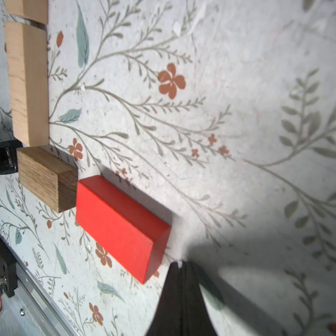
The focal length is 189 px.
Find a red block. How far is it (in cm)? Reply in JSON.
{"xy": [120, 224], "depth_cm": 9.8}
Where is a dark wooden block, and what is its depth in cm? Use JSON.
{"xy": [45, 177], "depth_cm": 13.4}
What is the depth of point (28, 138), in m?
0.139
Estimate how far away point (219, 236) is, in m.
0.089
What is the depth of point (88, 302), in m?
0.168
